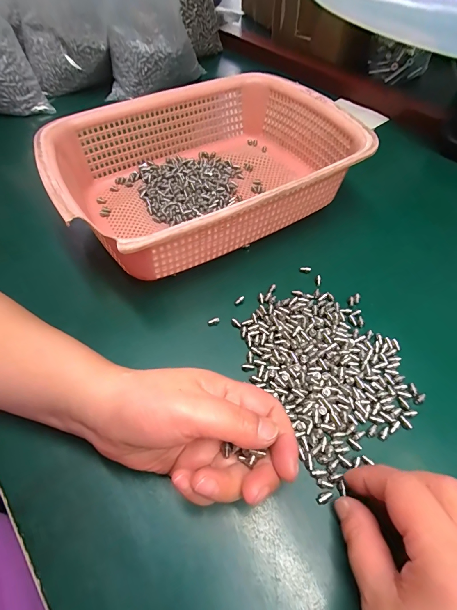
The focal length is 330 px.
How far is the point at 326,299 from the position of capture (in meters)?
0.296

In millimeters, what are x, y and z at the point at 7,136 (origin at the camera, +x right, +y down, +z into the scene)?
(-361, -274, 537)

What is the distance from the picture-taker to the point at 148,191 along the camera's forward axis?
1.216ft

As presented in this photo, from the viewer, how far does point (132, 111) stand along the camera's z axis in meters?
0.361

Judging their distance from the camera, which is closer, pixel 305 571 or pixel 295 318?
pixel 305 571

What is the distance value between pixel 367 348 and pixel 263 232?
0.466 ft

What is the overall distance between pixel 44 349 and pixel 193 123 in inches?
12.97

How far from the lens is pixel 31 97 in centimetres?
48.6

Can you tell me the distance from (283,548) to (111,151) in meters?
0.404

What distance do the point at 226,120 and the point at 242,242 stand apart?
0.210 m

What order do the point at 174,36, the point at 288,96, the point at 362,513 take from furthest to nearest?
the point at 174,36 → the point at 288,96 → the point at 362,513

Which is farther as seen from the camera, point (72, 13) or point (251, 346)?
point (72, 13)

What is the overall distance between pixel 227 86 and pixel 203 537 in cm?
44.8

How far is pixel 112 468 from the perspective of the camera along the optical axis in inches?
8.58

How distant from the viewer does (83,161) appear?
1.191 feet

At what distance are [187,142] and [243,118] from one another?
82 mm

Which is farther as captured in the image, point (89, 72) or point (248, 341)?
point (89, 72)

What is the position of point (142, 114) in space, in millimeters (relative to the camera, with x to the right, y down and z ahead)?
(-97, -213, 368)

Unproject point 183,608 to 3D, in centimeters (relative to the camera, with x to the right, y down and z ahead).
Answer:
(-2.5, 16.7, 18.1)

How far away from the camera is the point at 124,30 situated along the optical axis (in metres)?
0.480

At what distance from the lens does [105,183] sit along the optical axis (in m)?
0.381

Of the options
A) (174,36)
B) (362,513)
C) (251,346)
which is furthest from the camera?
(174,36)

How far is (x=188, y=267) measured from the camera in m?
0.301
